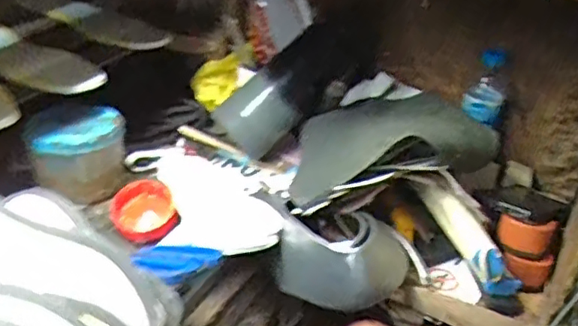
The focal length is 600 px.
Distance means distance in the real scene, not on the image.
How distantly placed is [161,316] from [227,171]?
39.7 centimetres

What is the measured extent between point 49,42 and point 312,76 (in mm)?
338

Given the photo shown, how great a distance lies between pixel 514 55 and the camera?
0.69 m

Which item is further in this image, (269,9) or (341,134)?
(269,9)

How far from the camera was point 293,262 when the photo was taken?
1.962 feet

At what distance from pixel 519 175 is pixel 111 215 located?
540 mm

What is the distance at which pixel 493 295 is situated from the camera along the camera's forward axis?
0.62 metres

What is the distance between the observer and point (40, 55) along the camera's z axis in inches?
28.83

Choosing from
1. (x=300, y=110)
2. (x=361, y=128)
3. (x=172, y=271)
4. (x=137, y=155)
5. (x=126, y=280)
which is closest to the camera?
(x=126, y=280)

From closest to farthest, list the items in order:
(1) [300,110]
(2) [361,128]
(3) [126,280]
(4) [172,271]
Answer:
(3) [126,280], (4) [172,271], (2) [361,128], (1) [300,110]

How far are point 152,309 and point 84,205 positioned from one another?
0.879 ft

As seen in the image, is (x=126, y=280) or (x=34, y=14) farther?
(x=34, y=14)

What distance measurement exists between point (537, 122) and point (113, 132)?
0.52 meters

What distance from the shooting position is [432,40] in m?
0.77

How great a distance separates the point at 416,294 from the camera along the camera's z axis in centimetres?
64.0

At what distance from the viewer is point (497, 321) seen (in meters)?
0.60

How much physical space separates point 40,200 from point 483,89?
54.4cm

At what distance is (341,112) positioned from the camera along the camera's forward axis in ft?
2.44

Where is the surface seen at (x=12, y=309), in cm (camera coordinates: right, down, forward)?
(-18.9, 10.0, 41.0)

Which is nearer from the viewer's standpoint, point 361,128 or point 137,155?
point 361,128

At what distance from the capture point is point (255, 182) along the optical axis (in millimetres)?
804

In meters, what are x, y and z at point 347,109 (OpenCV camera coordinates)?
(0.074, -0.067, 0.750)

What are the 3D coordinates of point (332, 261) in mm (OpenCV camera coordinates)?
(41, 91, 559)
